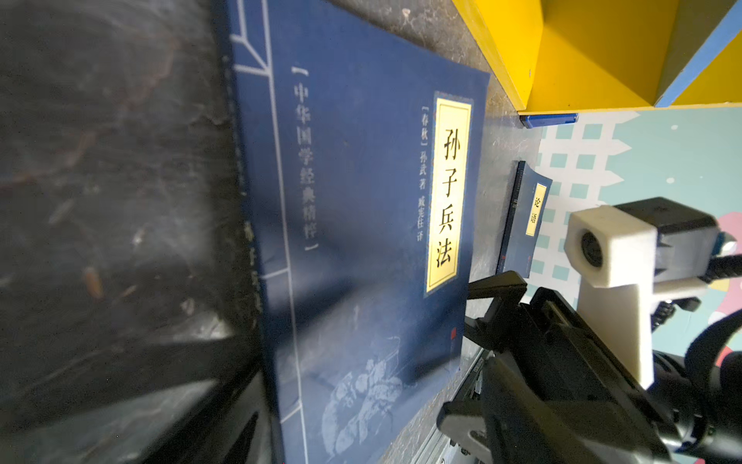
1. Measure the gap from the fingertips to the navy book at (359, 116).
The navy book at (359, 116) sits 0.085 meters from the gripper's fingertips.
